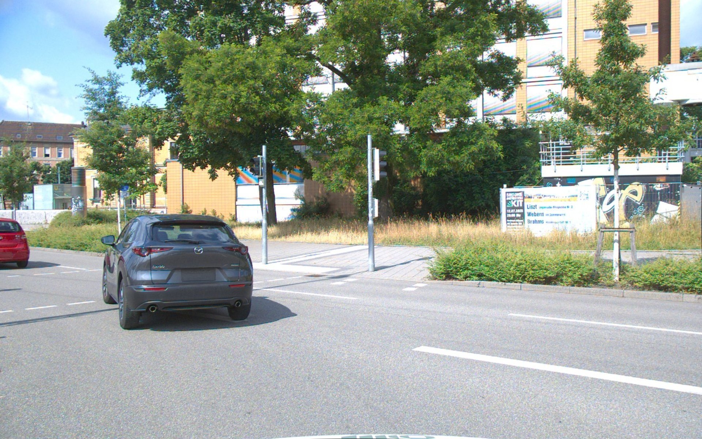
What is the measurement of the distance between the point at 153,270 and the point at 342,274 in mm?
8353

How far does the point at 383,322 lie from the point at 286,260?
35.3ft

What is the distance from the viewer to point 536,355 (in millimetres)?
6528

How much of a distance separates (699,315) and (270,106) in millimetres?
17881

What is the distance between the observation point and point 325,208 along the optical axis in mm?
41210

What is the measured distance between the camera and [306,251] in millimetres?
21563

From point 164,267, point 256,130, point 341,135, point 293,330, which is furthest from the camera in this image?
point 256,130

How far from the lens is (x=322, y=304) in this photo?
1057cm

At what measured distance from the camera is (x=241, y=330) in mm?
7960

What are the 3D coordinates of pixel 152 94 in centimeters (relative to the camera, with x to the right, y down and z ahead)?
(-1029, -581, 2975)

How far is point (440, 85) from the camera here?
2470 cm

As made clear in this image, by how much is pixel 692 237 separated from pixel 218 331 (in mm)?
16530

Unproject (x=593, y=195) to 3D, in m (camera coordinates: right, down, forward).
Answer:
(8.35, -0.67, 20.82)

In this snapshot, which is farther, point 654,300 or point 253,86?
point 253,86

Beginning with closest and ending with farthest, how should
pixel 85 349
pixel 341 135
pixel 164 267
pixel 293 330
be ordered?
pixel 85 349 → pixel 164 267 → pixel 293 330 → pixel 341 135

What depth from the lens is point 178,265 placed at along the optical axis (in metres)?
7.46

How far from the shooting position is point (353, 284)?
1343cm

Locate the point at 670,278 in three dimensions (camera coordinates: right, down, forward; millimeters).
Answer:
(6053, 1153, 11412)

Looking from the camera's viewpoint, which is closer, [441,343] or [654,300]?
[441,343]

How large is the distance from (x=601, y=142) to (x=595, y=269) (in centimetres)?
256

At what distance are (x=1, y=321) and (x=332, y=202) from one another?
32770 mm

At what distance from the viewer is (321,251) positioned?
841 inches
